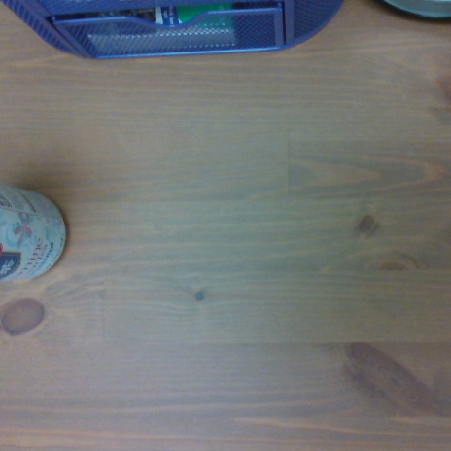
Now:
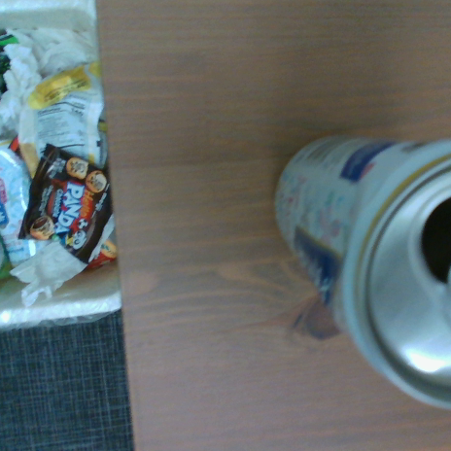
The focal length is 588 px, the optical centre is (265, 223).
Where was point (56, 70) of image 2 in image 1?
hidden
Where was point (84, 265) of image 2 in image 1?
hidden
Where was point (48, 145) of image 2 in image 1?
hidden
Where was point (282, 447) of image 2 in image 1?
out of view
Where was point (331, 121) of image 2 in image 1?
[27, 180]
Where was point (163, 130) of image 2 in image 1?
out of view
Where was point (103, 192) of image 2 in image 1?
hidden
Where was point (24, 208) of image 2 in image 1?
out of view
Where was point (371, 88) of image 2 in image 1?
[55, 160]
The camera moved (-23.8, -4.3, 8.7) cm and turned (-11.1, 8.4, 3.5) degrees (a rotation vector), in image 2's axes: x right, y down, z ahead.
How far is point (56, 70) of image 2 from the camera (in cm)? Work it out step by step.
Match in image 1: hidden, so can't triangulate
Estimated depth ≈ 63.8 cm
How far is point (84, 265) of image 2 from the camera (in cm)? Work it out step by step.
Match in image 1: hidden, so can't triangulate
Estimated depth ≈ 67.9 cm
